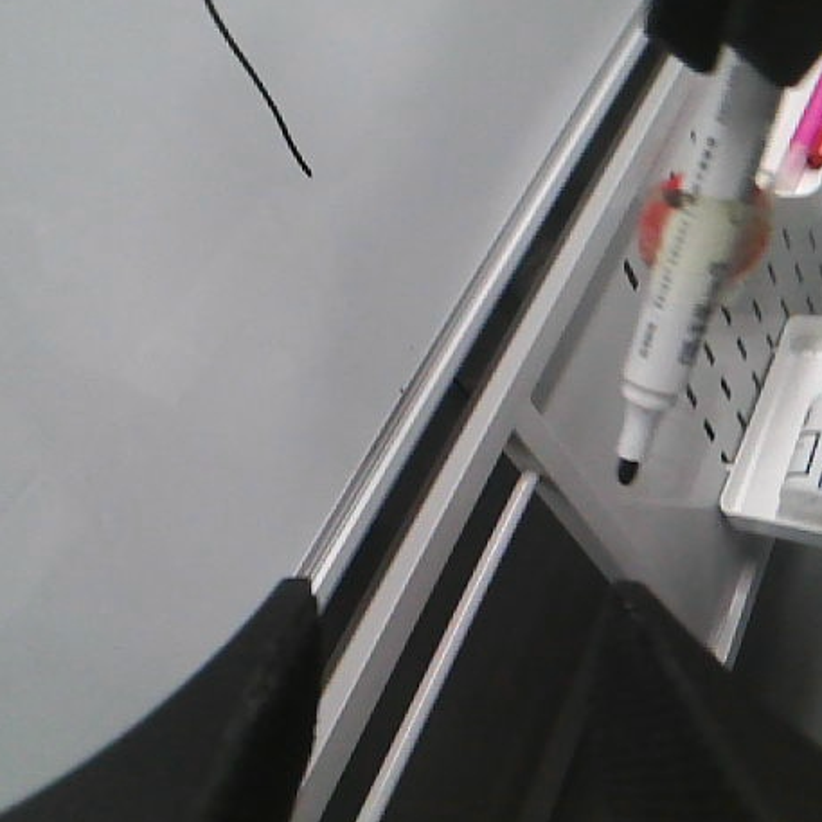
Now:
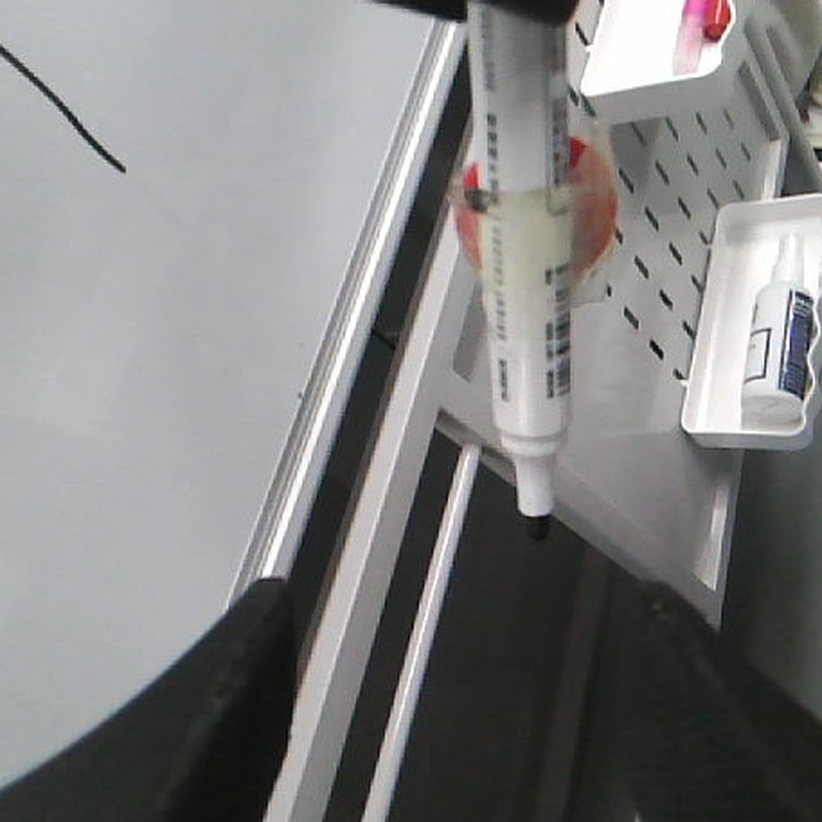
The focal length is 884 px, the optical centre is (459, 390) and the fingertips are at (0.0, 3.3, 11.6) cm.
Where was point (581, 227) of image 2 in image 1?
[741, 245]
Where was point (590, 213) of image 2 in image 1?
[749, 238]
